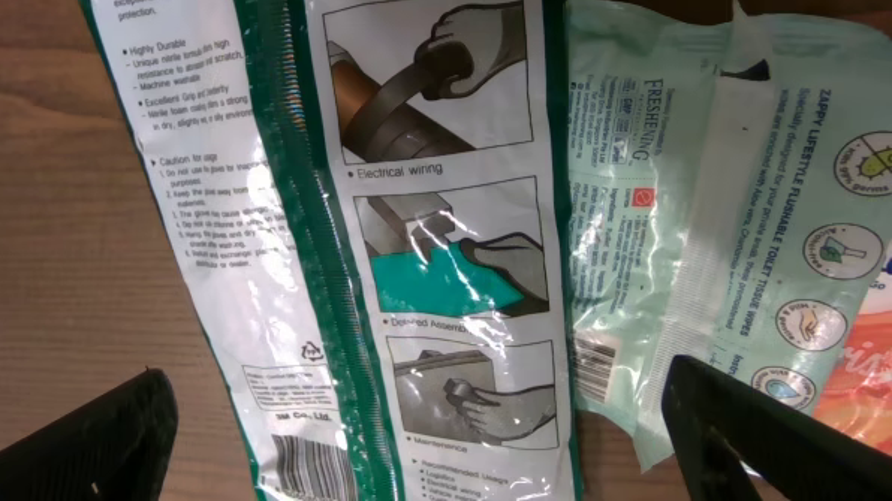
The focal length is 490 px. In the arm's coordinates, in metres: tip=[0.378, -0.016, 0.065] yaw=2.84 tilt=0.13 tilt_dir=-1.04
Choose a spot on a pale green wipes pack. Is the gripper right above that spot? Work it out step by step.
Pale green wipes pack: at (731, 114)
Going straight down, the gripper lands at: (425, 295)
Gap right in the picture ≈ 0.068 m
Gap up in the picture ≈ 0.053 m
Picture right, in the arm's axes = (cos(yaw), sin(yaw)) = (cos(2.84), sin(2.84)) = (-0.955, 0.297)
Picture up, in the arm's axes = (-sin(yaw), cos(yaw)) = (-0.297, -0.955)
Move = gap right × picture right + gap up × picture up = 0.068 × (-0.955, 0.297) + 0.053 × (-0.297, -0.955) = (-0.081, -0.030) m
Goal = tip + move = (0.378, -0.016) + (-0.081, -0.030) = (0.297, -0.046) m
Distance to move = √((-0.081)² + (-0.030)²) = 0.086 m
Lined up (within 0.02 m)? 0.086 ≥ 0.02, so no
